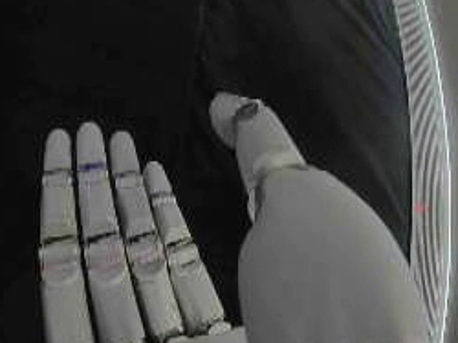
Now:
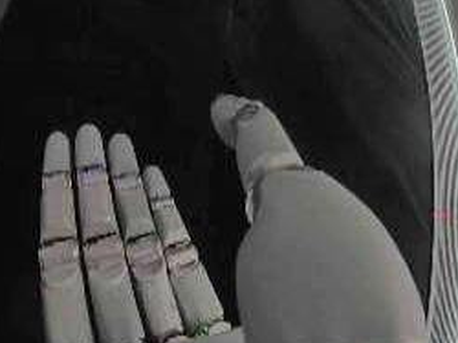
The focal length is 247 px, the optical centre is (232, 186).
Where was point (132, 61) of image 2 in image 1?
[102, 57]
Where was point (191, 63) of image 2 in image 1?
[163, 58]
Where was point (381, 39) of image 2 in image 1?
[360, 33]
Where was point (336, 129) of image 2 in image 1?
[313, 123]
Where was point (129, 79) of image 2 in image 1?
[98, 76]
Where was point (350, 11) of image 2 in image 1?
[329, 5]
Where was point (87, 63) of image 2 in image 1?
[55, 60]
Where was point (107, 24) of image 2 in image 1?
[76, 19]
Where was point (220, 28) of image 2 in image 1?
[194, 21]
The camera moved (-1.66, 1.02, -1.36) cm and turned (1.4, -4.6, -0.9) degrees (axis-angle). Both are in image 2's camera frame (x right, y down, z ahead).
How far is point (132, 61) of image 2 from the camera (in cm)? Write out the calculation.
Same point in image 1: (102, 57)
Lens distortion: too large to triangulate
Depth ≈ 54.8 cm
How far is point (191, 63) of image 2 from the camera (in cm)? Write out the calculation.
Same point in image 1: (163, 58)
Lens distortion: too large to triangulate
Depth ≈ 61.0 cm
